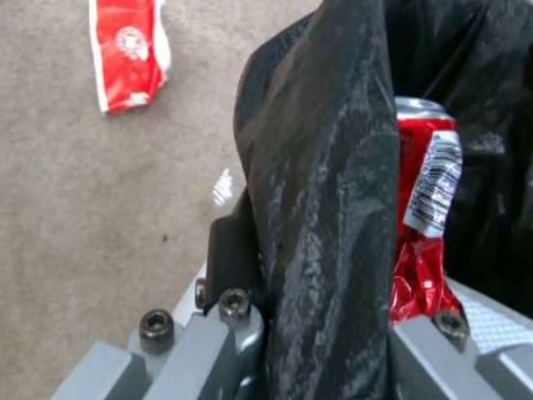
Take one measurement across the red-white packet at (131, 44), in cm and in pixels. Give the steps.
Real size: about 9.8 cm
Edges: (91, 49), (168, 40)
Apparent size = sqrt((168 - 91)^2 + (49 - 40)^2) = 78 px
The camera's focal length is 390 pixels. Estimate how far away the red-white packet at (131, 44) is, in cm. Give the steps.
Depth = focal length * real size / apparent size = 390 * 9.8 / 78 = 49.0 cm
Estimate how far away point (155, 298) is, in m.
0.427
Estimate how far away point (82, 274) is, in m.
0.400
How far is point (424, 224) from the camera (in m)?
0.140
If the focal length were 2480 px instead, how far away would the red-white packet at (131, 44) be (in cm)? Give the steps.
Depth = focal length * real size / apparent size = 2480 * 9.8 / 78 = 311.6 cm
